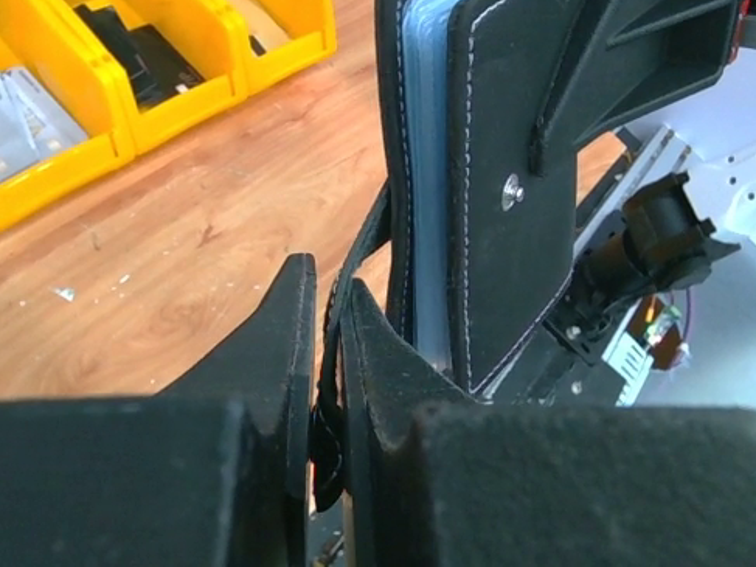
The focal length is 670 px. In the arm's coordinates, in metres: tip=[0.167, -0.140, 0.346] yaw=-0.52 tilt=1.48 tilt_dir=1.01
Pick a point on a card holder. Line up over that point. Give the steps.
Card holder: pixel (494, 132)
Spot straight below the gripper: (138, 519)
Error right in the image ≈ 0.021 m
Error up in the image ≈ 0.020 m
Image right, in the arm's axes = (cos(yaw), sin(yaw)) = (cos(-0.52), sin(-0.52)) = (0.868, -0.497)
Image up, in the arm's axes = (-sin(yaw), cos(yaw)) = (0.497, 0.868)
Move = error right · image right + error up · image up = 0.021 · (0.868, -0.497) + 0.020 · (0.497, 0.868) = (0.028, 0.007) m
Target = tip + move = (0.167, -0.140) + (0.028, 0.007) = (0.195, -0.133) m
Length of the move = √(0.028² + 0.007²) = 0.029 m
Lined up to begin with (within 0.02 m)? 0.029 ≥ 0.02, so no
